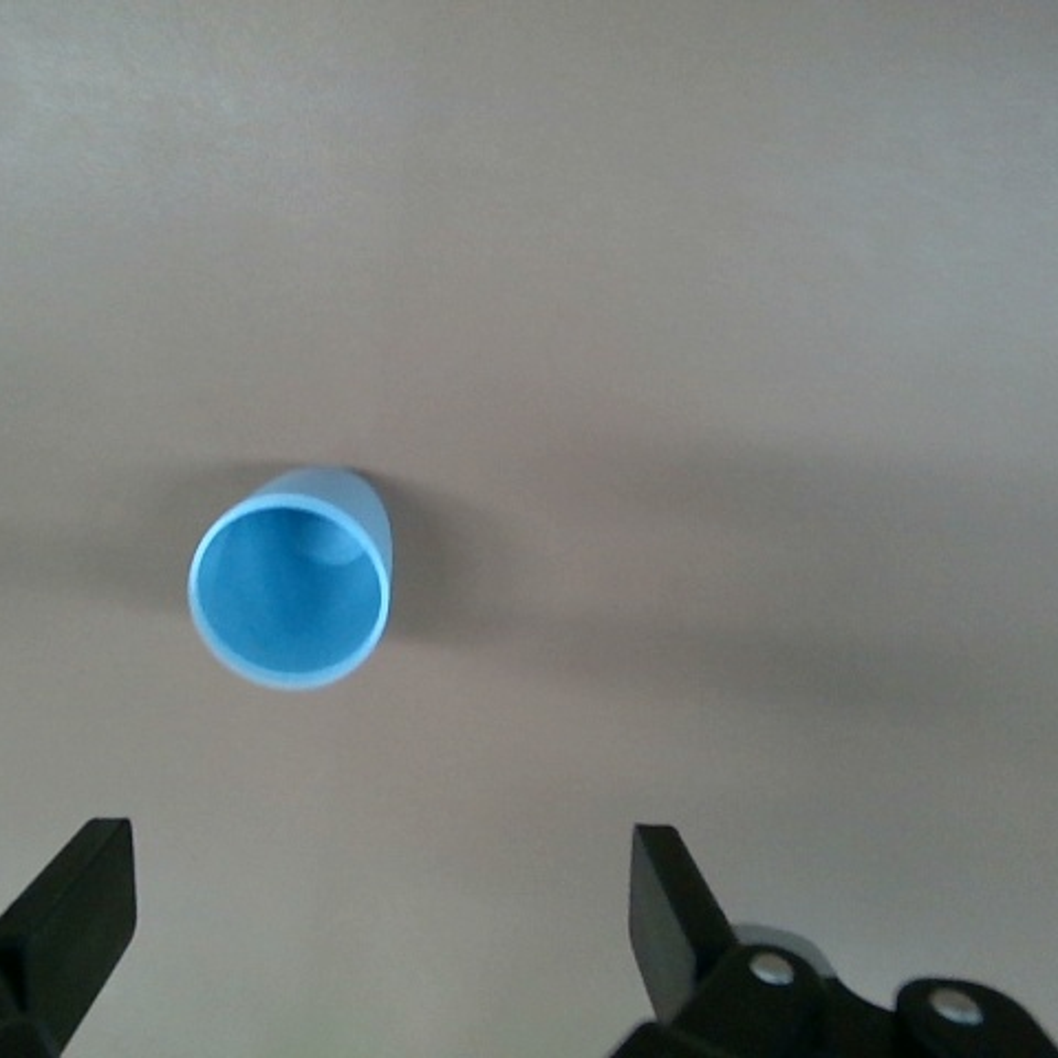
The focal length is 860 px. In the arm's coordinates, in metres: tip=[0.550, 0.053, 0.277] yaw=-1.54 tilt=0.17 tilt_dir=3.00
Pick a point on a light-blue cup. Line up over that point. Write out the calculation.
Light-blue cup: pixel (292, 571)
Spot straight below the gripper: (435, 498)
Gap right in the picture ≈ -0.070 m
Gap up in the picture ≈ -0.033 m
Picture right, in the arm's axes = (cos(yaw), sin(yaw)) = (cos(-1.54), sin(-1.54)) = (0.031, -1.000)
Picture up, in the arm's axes = (-sin(yaw), cos(yaw)) = (1.000, 0.031)
Move = gap right · picture right + gap up · picture up = -0.070 · (0.031, -1.000) + (-0.033) · (1.000, 0.031) = (-0.035, 0.069) m
Goal = tip + move = (0.550, 0.053) + (-0.035, 0.069) = (0.515, 0.122) m
Length of the move = √((-0.035)² + 0.069²) = 0.077 m
Lined up before the move (within 0.02 m)? 0.077 ≥ 0.02, so no
